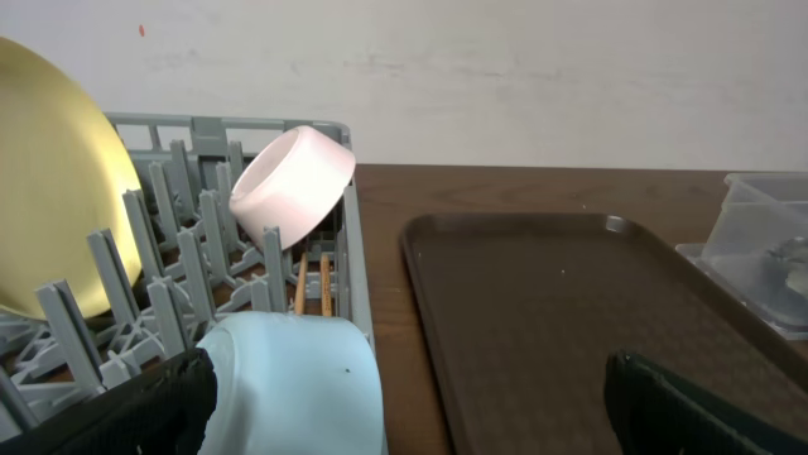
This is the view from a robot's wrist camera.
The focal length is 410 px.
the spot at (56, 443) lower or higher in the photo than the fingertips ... lower
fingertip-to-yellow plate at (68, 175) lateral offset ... 25.2 centimetres to the left
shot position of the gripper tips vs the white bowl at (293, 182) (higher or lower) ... lower
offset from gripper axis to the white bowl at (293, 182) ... 8.7 centimetres to the left / 3.4 centimetres down
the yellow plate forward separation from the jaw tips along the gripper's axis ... 21.7 centimetres
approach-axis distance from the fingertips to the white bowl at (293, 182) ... 22.6 centimetres
